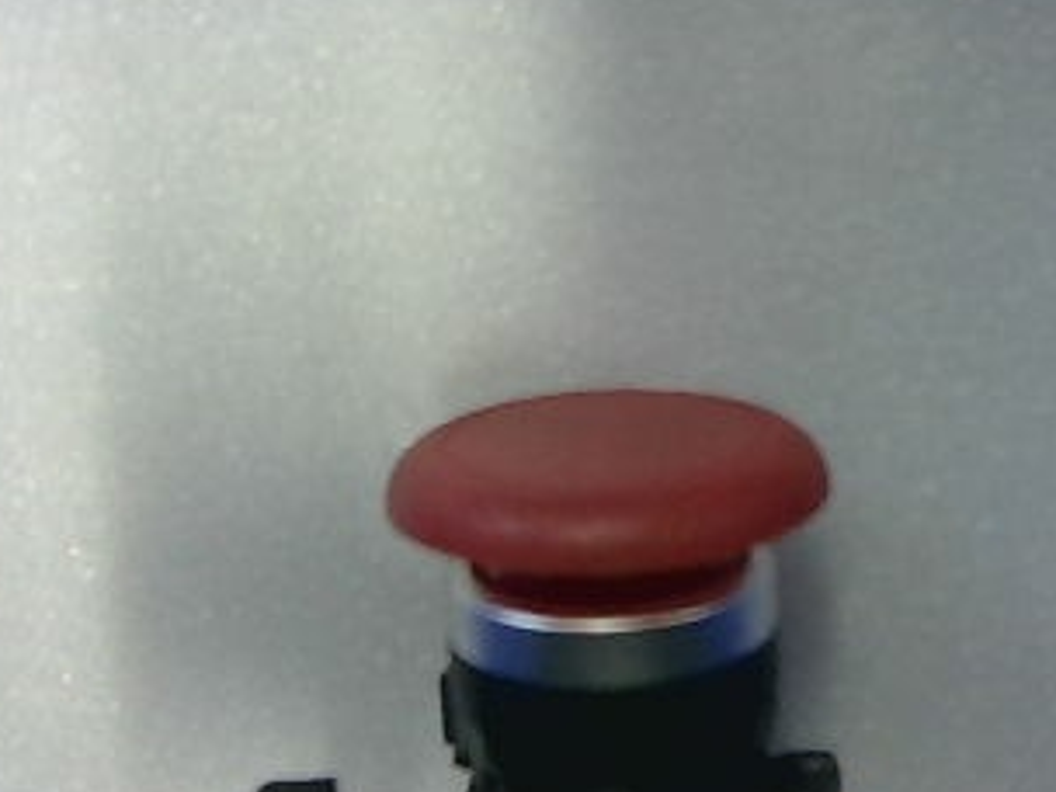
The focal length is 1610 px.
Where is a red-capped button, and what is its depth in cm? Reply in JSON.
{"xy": [588, 498], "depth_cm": 13.1}
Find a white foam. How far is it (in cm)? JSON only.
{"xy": [1043, 154], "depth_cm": 15.8}
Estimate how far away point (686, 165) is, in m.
0.159
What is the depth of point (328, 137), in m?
0.159
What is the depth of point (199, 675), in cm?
16.5
